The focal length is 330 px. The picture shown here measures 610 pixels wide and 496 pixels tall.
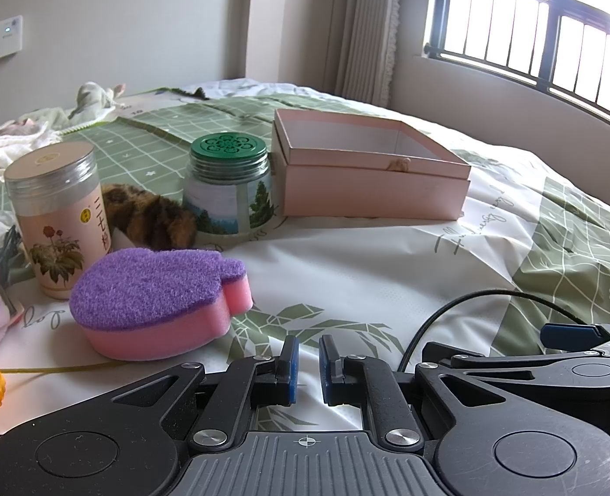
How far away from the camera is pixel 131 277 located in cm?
16.2

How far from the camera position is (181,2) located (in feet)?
3.58

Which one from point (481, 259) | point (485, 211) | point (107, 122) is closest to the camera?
point (481, 259)

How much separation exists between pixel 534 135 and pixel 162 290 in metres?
1.72

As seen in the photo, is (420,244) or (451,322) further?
(420,244)

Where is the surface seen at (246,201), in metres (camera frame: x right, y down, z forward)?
(-0.046, -0.037, 0.255)

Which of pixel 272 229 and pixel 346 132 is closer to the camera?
pixel 272 229

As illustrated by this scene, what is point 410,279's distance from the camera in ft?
0.77

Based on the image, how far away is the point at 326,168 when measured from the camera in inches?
11.26

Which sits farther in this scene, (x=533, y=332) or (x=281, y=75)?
(x=281, y=75)

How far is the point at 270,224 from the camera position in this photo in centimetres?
28.8

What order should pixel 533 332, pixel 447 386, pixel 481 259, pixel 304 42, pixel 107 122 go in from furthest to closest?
pixel 304 42, pixel 107 122, pixel 481 259, pixel 533 332, pixel 447 386

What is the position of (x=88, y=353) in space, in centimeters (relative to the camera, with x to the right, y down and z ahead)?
(-12.7, 6.0, 15.3)

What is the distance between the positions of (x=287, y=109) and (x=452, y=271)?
313 millimetres

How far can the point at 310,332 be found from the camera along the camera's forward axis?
0.19 meters

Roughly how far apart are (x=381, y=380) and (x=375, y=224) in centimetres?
23.7

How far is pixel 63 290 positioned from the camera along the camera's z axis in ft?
0.61

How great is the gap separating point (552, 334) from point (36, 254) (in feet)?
1.20

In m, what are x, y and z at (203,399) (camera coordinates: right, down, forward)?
(-0.028, 0.042, 0.081)

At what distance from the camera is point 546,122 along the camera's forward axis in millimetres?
1170

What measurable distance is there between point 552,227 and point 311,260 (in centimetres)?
34.3

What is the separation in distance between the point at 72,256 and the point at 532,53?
1.89m

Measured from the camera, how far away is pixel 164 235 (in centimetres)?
24.2
